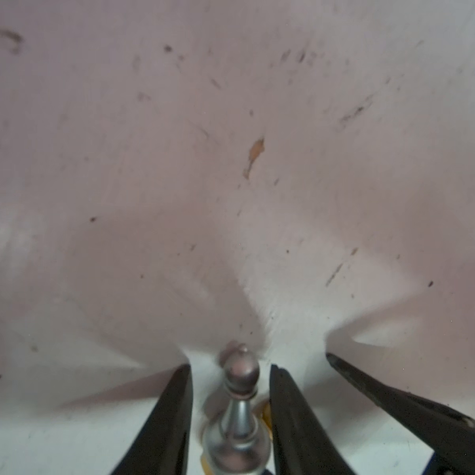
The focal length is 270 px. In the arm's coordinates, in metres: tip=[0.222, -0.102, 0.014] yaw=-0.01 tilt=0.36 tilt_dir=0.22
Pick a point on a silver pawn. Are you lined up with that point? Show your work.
Silver pawn: at (236, 437)
Going straight down, the gripper lands at: (226, 377)
Gap right in the image: about 0.001 m
Gap up in the image: about -0.024 m
Image right, in the arm's axes = (cos(yaw), sin(yaw)) = (cos(-0.01), sin(-0.01)) = (1.000, -0.010)
Image up, in the arm's axes = (-sin(yaw), cos(yaw)) = (0.010, 1.000)
Move = gap right * image right + gap up * image up = 0.001 * (1.000, -0.010) + (-0.024) * (0.010, 1.000) = (0.001, -0.024) m
New position = tip + move = (0.222, -0.102) + (0.001, -0.024) = (0.223, -0.126) m
Distance to move = sqrt(0.001^2 + (-0.024)^2) = 0.024 m
Lined up (within 0.02 m)? 0.024 >= 0.02, so no
